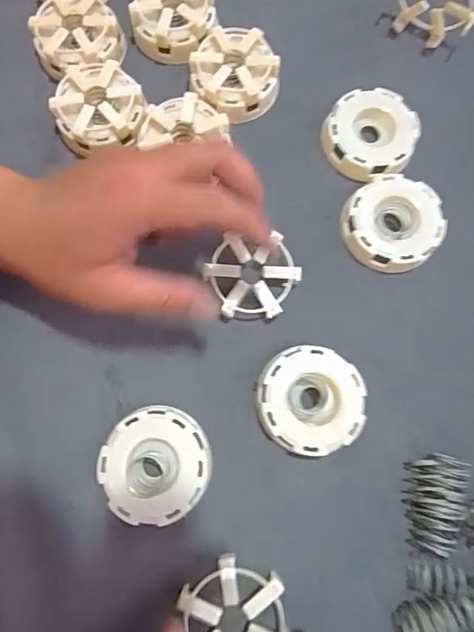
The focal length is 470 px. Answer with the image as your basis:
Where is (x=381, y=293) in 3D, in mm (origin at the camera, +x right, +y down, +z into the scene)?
(100, -17, 329)

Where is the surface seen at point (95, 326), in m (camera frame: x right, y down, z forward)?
(-0.096, 0.006, 0.320)

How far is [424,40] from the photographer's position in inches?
14.11

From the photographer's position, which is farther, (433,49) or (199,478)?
(433,49)

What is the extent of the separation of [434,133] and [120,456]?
316mm

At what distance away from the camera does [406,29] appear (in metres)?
0.361

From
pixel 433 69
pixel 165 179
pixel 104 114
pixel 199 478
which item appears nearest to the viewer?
pixel 165 179

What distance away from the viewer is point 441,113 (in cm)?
35.0

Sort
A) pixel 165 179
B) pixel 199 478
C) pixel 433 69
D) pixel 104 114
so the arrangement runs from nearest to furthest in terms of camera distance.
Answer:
pixel 165 179, pixel 199 478, pixel 104 114, pixel 433 69

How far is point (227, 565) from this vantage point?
284 millimetres

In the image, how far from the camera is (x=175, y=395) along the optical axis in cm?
31.7

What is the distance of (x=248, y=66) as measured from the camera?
32.2 centimetres

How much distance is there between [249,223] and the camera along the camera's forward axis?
0.230 metres

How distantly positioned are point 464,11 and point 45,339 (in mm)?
376

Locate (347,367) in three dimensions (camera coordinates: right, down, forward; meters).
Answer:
(0.069, 0.030, 0.299)

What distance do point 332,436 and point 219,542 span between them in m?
0.094

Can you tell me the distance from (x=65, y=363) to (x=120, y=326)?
42 mm

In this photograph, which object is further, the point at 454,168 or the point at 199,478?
the point at 454,168

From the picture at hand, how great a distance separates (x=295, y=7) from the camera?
374 millimetres

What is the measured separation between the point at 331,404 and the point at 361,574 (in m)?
0.101

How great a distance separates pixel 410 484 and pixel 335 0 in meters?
0.373

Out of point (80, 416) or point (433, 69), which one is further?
point (433, 69)

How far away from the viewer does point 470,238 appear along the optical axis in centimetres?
33.1
